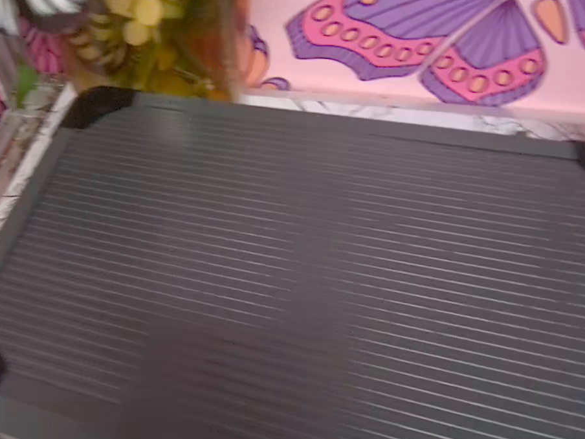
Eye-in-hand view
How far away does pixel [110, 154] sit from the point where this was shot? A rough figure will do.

about 239 mm

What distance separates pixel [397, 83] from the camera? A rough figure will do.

about 440 mm

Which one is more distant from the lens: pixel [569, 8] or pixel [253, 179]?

pixel [569, 8]

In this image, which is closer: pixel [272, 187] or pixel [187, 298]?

pixel [187, 298]

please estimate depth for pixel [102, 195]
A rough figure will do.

about 222 mm

